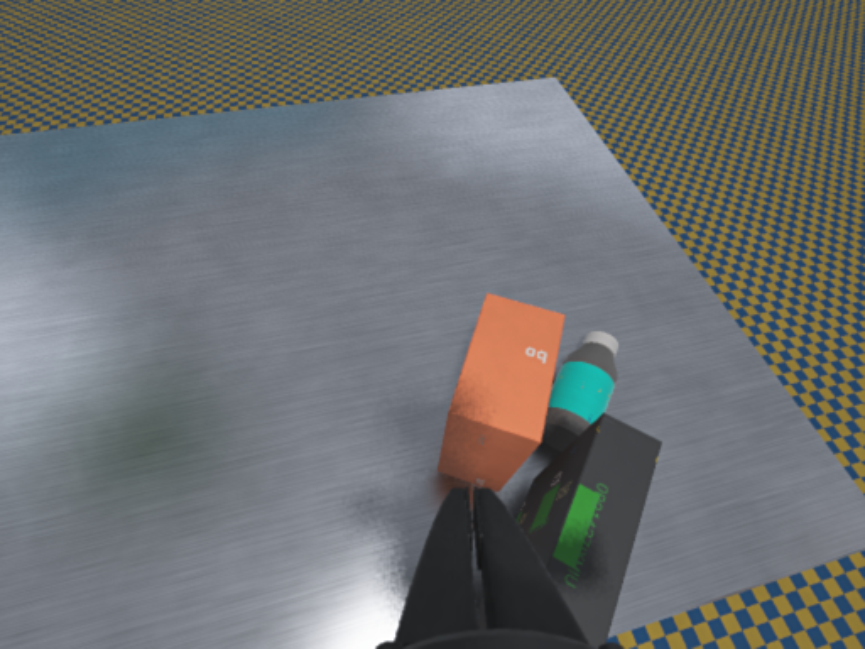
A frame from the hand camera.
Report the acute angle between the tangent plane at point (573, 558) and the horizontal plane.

~0 degrees

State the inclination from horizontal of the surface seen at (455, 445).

~90 degrees

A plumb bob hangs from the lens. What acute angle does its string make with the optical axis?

~32 degrees

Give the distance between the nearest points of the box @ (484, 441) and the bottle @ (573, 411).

~1.3 centimetres

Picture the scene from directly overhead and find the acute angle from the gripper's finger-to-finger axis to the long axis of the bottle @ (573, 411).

~60 degrees

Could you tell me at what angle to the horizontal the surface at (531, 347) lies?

~0 degrees

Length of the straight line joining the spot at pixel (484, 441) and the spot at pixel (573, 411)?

~11.1 centimetres

